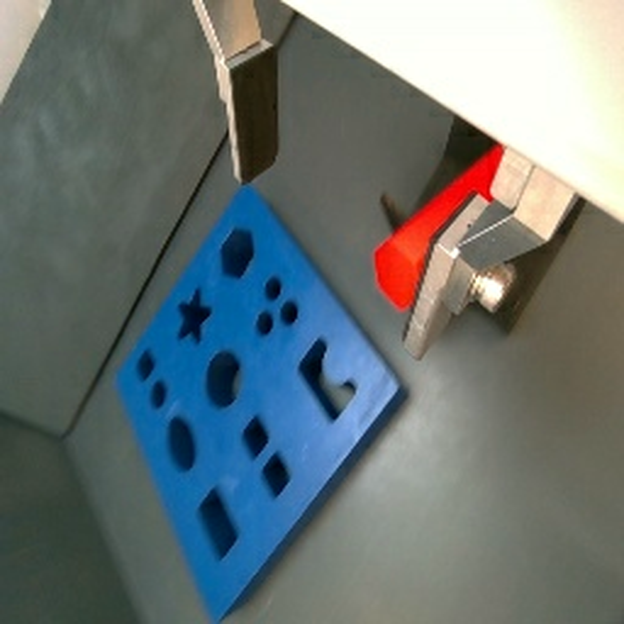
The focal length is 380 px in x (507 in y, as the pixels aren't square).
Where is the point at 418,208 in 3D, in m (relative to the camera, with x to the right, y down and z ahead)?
(0.110, -0.077, 0.370)

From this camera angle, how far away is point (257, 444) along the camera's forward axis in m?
0.362

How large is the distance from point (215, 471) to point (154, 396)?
4.07 inches

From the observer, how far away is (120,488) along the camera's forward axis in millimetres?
466

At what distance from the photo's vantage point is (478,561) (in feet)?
0.999

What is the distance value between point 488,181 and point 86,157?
43.6cm

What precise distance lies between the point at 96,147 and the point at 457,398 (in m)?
0.449

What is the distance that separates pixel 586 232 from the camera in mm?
314

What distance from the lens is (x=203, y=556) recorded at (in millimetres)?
349

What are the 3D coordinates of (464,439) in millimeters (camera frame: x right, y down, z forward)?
(136, 80, 324)

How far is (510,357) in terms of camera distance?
321mm

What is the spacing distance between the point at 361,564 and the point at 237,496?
12.1 cm

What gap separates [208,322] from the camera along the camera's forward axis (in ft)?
1.288

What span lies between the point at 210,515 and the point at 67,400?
0.274 meters

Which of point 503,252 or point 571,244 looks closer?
point 503,252

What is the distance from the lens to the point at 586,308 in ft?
1.000

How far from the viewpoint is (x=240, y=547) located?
0.336 metres

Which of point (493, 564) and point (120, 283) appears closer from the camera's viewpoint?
point (493, 564)

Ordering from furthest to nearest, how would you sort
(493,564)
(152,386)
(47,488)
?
(47,488) > (152,386) > (493,564)

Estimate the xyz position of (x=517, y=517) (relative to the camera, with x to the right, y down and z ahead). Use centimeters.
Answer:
(16.9, 12.1, 29.9)

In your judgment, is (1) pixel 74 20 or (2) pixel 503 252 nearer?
(2) pixel 503 252

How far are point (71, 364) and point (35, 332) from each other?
51 mm

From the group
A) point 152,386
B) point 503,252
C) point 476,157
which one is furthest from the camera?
point 152,386
